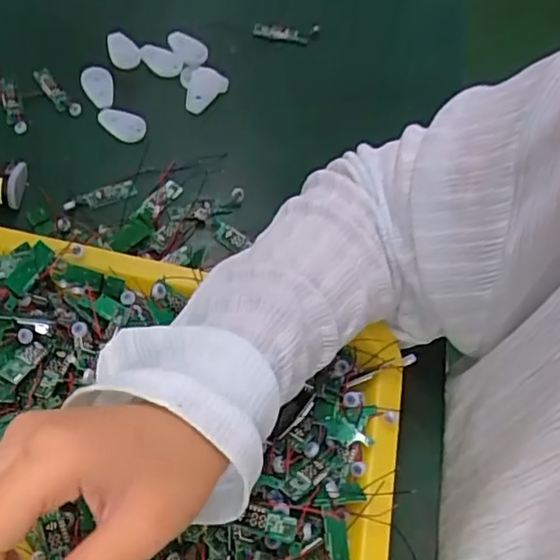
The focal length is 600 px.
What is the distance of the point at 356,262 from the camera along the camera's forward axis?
0.314 meters

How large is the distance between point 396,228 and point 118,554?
0.706ft

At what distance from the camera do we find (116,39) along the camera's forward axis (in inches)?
19.20

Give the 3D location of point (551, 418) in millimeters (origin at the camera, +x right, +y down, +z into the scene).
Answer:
(103, 56, 250)

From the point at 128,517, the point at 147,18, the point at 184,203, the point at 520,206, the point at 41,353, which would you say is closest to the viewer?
the point at 128,517

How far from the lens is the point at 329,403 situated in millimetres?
325

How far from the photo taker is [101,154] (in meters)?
0.430

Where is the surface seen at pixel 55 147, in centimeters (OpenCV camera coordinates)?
(-15.7, -9.0, 42.5)

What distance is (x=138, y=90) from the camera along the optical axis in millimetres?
468

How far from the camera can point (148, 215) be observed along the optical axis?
0.400 meters

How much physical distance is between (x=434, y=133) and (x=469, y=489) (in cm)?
16.9

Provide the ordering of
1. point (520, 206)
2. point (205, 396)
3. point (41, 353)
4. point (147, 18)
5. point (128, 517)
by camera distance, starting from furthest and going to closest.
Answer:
point (147, 18) > point (41, 353) > point (520, 206) > point (205, 396) > point (128, 517)

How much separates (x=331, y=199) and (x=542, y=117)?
0.103 meters

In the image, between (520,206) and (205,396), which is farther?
(520,206)

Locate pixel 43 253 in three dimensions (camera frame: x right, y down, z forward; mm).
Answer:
(-134, -15, 332)

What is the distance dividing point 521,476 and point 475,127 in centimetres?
14.8

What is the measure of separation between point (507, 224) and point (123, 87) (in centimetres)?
30.8

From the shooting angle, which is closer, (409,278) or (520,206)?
(520,206)

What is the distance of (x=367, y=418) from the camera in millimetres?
325

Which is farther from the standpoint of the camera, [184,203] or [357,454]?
[184,203]

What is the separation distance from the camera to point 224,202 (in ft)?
1.405

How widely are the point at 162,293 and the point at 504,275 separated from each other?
6.67 inches

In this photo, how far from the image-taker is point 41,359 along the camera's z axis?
306mm
